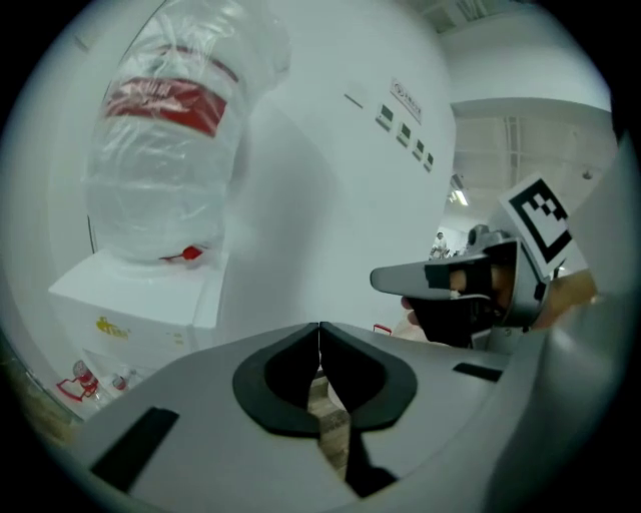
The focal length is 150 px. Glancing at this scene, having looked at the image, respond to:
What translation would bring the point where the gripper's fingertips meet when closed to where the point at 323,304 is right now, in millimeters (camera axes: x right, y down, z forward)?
(4, 153, 480)

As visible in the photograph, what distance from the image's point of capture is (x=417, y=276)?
104mm

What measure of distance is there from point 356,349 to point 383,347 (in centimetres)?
1.4

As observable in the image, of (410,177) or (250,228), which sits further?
(410,177)

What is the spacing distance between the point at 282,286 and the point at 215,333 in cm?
32.5

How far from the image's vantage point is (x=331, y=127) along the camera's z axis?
1.234 ft

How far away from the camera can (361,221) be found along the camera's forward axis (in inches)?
21.30

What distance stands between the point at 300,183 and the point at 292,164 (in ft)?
0.186

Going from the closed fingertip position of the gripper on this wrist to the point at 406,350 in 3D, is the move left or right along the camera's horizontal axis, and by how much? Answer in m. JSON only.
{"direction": "right", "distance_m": 0.036}

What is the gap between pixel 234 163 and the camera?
310 mm

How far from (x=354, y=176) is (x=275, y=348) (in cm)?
52.1

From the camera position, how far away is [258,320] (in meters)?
0.481

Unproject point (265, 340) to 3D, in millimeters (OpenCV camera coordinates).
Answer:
(-32, 51, 79)

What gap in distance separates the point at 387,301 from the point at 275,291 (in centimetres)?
66.5

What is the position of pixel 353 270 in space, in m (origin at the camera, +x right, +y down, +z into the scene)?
(0.134, 0.069, 0.603)

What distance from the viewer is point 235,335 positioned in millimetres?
458

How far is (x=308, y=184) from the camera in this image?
0.412 metres

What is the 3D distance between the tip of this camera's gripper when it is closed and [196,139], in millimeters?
247

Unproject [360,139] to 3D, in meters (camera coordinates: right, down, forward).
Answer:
(0.135, -0.382, 0.429)

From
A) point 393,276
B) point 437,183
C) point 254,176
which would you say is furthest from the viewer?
point 437,183

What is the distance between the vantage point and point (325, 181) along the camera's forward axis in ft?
1.415

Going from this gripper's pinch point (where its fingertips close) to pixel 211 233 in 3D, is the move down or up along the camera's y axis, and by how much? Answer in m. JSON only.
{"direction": "up", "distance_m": 0.086}

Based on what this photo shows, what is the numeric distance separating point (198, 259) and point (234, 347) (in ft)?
0.715

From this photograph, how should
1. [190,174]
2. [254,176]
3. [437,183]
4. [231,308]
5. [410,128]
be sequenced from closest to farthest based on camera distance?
[190,174], [254,176], [231,308], [410,128], [437,183]

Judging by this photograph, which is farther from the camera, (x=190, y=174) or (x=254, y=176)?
(x=254, y=176)

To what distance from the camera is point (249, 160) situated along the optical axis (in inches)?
12.73

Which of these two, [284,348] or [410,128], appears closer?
[284,348]
